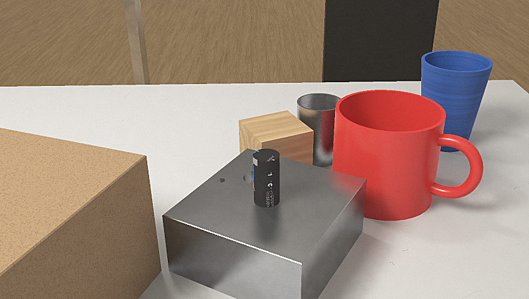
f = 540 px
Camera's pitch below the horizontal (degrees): 28
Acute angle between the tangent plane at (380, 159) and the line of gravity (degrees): 0
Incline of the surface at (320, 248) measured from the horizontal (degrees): 90
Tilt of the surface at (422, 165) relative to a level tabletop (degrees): 90
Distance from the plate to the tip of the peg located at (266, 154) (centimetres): 3.7
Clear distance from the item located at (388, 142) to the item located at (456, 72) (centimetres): 5.2
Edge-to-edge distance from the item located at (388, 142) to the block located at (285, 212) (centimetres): 2.0
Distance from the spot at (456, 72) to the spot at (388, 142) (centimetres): 13.9
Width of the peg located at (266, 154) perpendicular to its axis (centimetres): 1.9
